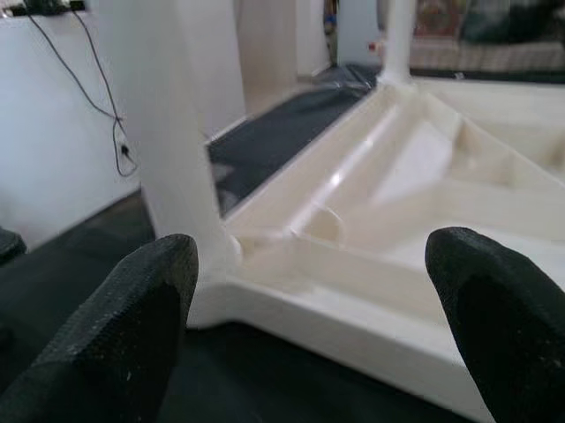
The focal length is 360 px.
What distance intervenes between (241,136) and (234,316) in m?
0.311

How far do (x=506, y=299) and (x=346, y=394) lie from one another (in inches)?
5.24

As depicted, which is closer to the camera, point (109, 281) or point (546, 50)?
point (109, 281)

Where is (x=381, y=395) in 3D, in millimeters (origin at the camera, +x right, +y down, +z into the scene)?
(48, 92, 174)

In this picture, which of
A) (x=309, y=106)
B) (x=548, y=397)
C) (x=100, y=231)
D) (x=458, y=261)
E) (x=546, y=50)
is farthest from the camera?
(x=546, y=50)

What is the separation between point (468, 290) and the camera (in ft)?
0.257

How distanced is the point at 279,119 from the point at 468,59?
2.446ft

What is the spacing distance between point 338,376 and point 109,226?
22.6cm

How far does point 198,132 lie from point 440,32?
1039mm

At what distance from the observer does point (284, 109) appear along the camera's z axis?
1.779 ft

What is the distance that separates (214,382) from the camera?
18.4 cm

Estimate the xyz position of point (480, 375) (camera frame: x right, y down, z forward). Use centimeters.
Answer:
(4.2, 3.6, 7.6)

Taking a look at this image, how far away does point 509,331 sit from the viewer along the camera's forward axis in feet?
0.218

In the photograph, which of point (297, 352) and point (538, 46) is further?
point (538, 46)

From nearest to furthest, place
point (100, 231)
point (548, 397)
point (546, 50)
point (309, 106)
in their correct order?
point (548, 397) < point (100, 231) < point (309, 106) < point (546, 50)

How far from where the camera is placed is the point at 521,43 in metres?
0.920

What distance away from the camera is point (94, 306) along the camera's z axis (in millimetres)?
64

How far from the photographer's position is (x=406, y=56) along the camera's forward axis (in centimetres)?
49.4

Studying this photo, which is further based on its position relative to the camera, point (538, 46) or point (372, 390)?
point (538, 46)

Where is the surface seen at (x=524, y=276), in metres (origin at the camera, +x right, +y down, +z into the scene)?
(0.047, 0.014, 0.070)

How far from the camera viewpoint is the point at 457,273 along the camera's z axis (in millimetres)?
85

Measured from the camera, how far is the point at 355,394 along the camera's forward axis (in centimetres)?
17.6
